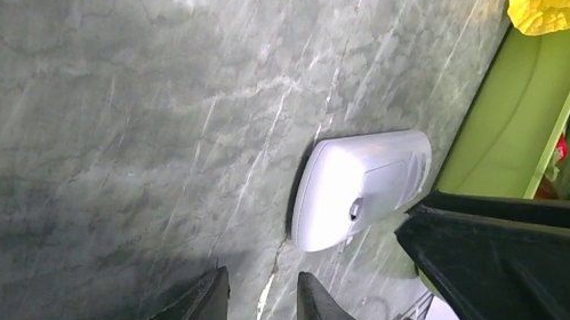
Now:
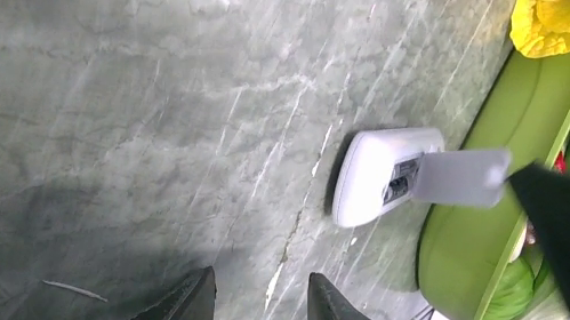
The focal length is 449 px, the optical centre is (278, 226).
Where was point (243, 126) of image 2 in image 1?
[221, 138]
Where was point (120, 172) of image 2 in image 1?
[77, 206]
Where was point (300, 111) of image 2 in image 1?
[285, 115]
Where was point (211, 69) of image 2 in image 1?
[178, 80]
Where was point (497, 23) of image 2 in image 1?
[494, 0]
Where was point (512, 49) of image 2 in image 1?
[510, 26]
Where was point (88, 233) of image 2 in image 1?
[45, 277]
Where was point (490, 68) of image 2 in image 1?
[487, 47]
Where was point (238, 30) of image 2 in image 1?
[207, 34]
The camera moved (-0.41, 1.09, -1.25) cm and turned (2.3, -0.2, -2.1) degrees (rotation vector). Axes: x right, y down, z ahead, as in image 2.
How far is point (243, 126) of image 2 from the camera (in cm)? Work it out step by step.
Same point in image 1: (221, 138)
Lens distortion: small
Corrected for the turn = (221, 138) rotated by (-2.3, 0.2, 2.1) degrees = (226, 155)
Shift in y = 155 - 126 = 29 px
Pixels from centre = 155 - 226 = -71 px
Depth = (focal length * move down - pixels from centre * move ahead) / shift = (449 * 1.09 - (-71) * (-1.25)) / 29 = (489.41 - 88.75) / 29 = 400.66 / 29 = 13.8 cm
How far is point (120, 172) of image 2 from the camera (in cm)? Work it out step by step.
Same point in image 1: (77, 206)
Lens distortion: small
Corrected for the turn = (77, 206) rotated by (-2.3, 0.2, 2.1) degrees = (80, 217)
Shift in y = 217 - 172 = 45 px
Pixels from centre = 217 - 226 = -9 px
Depth = (focal length * move down - pixels from centre * move ahead) / shift = (449 * 1.09 - (-9) * (-1.25)) / 45 = (489.41 - 11.25) / 45 = 478.16 / 45 = 10.6 cm
